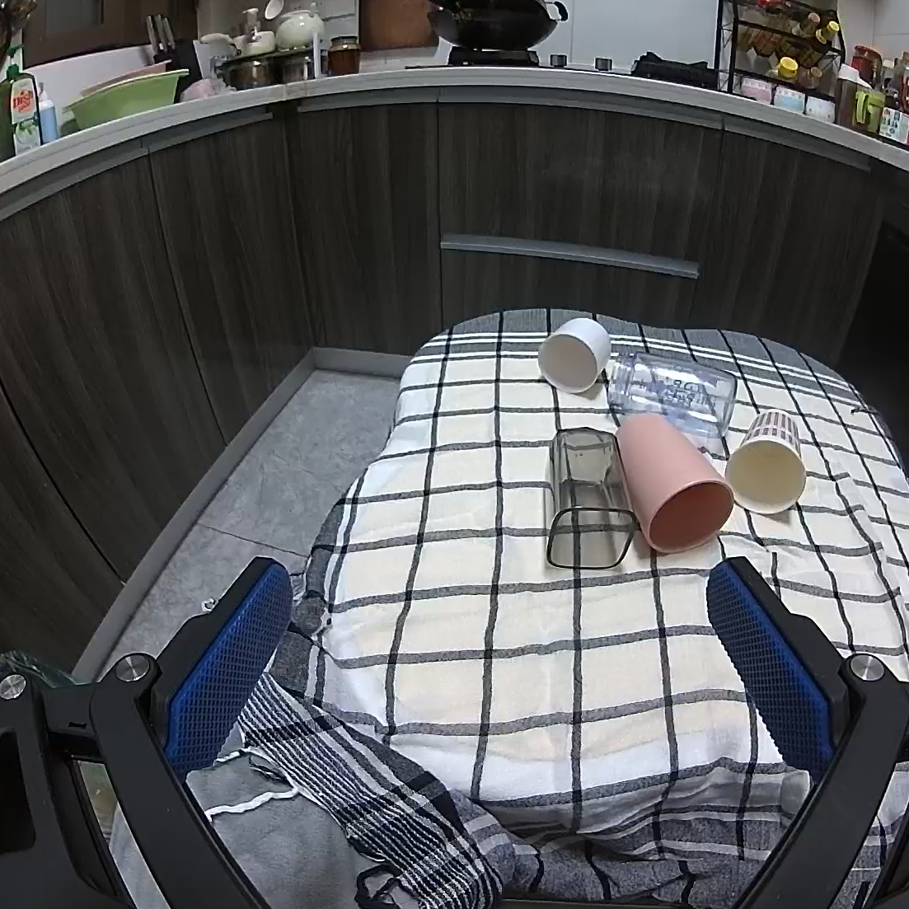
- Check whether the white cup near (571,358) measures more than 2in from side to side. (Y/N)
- Y
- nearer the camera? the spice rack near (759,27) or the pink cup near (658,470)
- The pink cup, by the look of it.
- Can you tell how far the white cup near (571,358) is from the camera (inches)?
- The camera is 21in from the white cup near (571,358).
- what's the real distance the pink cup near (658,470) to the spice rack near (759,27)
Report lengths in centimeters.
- Close to 138cm.
